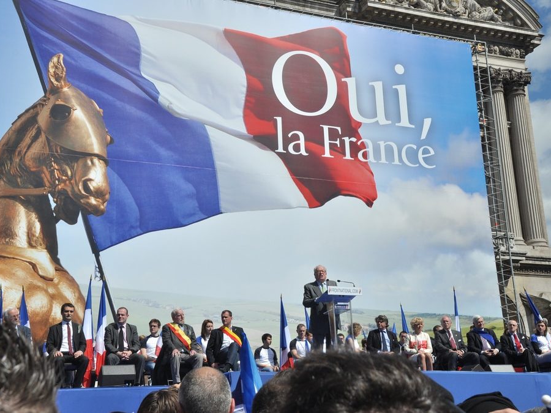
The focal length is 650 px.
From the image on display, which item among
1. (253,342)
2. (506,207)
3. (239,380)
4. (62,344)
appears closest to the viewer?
(239,380)

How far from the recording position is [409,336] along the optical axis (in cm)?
960

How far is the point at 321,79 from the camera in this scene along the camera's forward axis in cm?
1458

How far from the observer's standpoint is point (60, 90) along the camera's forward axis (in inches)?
482

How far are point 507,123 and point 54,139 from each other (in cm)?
1618

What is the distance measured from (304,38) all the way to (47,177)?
6.54 metres

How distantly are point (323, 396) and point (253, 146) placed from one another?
506 inches

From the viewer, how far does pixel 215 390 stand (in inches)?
104

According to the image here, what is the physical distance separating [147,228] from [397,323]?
5.76 metres

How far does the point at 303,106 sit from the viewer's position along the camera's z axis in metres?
14.2

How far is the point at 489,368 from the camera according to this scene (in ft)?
28.4

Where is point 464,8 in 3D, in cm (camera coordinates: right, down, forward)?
(627, -656, 2146)

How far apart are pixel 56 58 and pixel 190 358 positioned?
6.94 metres

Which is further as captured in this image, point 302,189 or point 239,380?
point 302,189

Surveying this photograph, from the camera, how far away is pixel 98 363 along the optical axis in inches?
383

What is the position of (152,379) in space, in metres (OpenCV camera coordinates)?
(-1.63, 2.28, 8.60)

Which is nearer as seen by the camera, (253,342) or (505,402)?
(505,402)

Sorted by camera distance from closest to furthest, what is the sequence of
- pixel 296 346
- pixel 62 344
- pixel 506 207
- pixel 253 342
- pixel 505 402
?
pixel 505 402 < pixel 62 344 < pixel 296 346 < pixel 253 342 < pixel 506 207

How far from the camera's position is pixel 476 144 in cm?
1601

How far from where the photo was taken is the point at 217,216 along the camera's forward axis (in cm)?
1305

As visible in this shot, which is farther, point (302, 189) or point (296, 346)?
point (302, 189)

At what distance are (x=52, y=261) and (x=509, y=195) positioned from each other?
1551cm

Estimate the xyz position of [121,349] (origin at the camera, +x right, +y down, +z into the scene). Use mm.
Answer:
(-2090, 1936, 8834)
